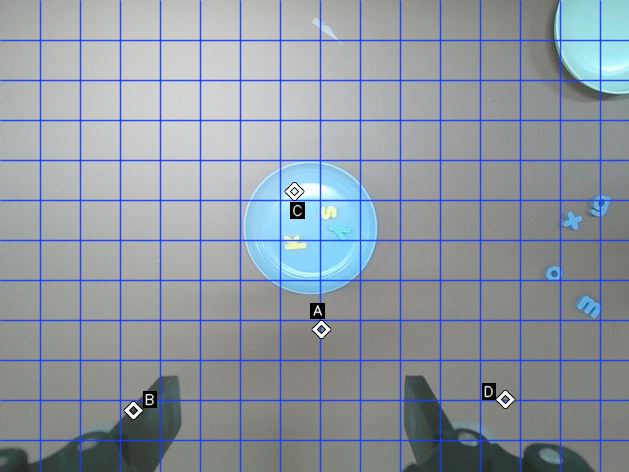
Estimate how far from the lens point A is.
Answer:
Approximately 0.608 m
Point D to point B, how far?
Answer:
Approximately 0.657 m
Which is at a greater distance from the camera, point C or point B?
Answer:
Point C
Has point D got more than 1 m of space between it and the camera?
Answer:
No
